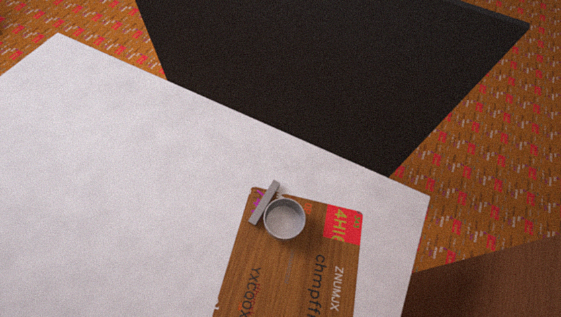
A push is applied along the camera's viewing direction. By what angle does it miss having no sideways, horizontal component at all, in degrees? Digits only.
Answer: 28
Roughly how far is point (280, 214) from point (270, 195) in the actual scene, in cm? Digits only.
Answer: 5
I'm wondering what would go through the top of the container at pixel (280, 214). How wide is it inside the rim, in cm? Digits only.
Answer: 8
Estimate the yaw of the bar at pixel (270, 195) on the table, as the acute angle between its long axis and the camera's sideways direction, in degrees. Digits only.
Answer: 61
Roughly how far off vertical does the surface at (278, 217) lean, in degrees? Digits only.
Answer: 90
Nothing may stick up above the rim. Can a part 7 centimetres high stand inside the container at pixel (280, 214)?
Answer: no
